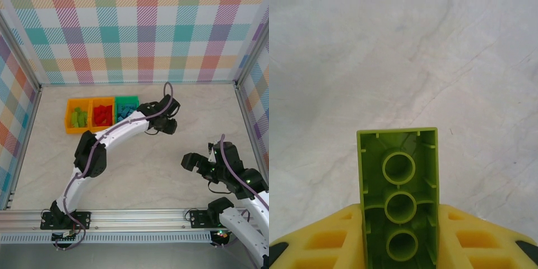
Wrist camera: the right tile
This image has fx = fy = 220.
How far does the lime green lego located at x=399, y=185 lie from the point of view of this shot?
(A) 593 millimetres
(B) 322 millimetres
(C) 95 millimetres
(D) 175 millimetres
(C) 95 millimetres
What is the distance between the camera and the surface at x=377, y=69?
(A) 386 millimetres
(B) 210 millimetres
(B) 210 millimetres
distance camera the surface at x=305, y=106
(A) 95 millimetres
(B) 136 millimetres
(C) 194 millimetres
(C) 194 millimetres
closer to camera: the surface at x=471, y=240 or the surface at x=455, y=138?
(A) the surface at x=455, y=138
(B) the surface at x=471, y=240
(B) the surface at x=471, y=240
